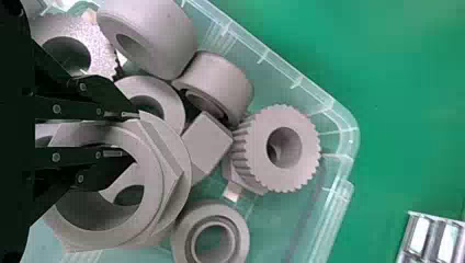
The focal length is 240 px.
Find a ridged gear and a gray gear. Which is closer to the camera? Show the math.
Ridged gear: pixel (275, 149), depth: about 33.4 cm
Gray gear: pixel (70, 37), depth: about 26.6 cm
Depths: 26.6 < 33.4
Answer: gray gear
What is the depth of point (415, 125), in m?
0.51
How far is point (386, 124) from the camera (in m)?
0.49
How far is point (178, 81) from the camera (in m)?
0.28
